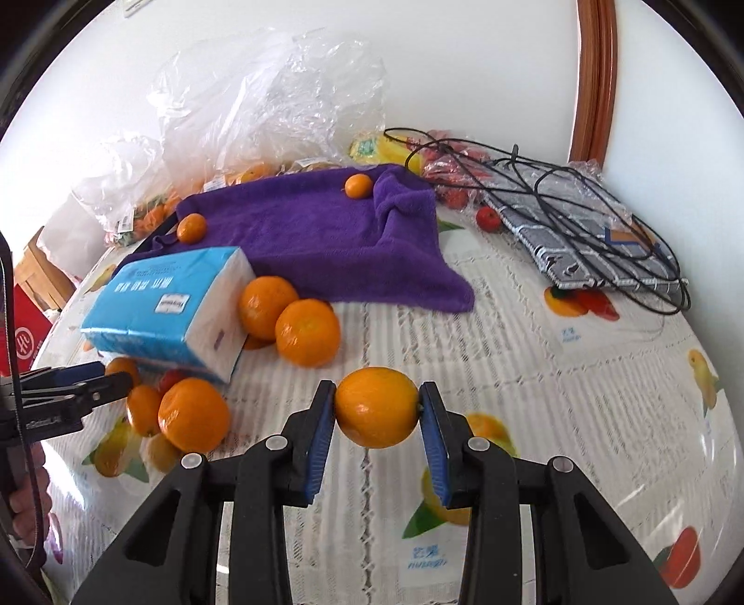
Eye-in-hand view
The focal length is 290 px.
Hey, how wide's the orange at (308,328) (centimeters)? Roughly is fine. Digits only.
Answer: 4
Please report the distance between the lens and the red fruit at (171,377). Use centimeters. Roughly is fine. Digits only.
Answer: 15
